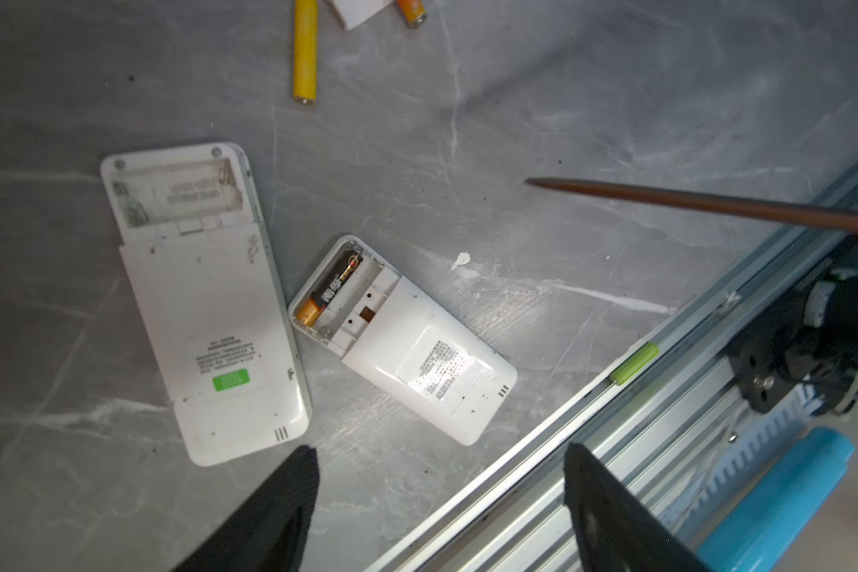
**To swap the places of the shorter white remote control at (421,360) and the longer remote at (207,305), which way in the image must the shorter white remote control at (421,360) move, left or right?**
Left.

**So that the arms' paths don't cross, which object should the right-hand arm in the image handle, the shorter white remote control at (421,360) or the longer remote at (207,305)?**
The shorter white remote control.

